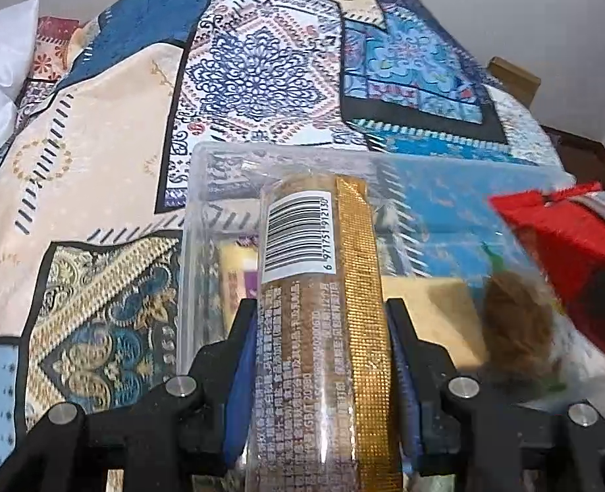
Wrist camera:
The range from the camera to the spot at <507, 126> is 469 millimeters.
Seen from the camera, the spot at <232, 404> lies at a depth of 83 millimeters.
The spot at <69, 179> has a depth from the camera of 274 millimeters.
